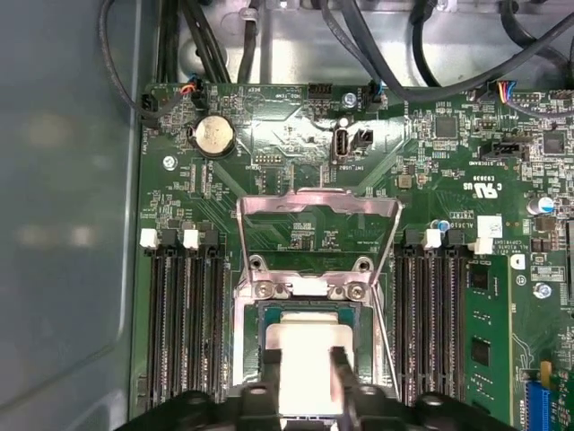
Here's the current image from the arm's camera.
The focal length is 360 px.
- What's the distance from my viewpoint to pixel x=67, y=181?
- 13.1cm
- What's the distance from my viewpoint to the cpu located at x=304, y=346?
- 15.9cm
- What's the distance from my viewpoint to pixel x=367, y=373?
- 17.7cm
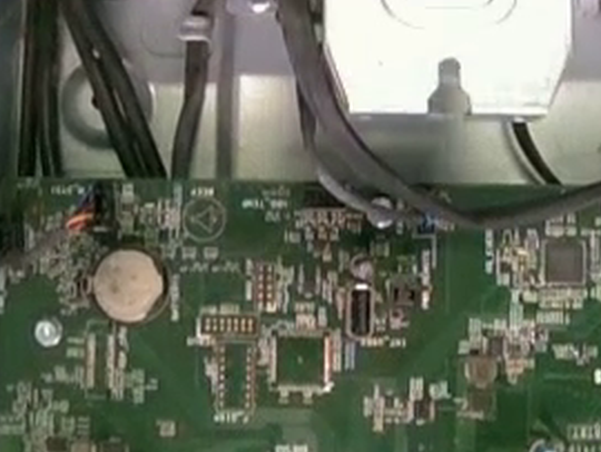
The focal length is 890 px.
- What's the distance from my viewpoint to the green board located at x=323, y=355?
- 25.2cm
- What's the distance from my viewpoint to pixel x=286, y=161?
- 26.6cm
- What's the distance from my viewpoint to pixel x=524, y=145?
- 25.4cm
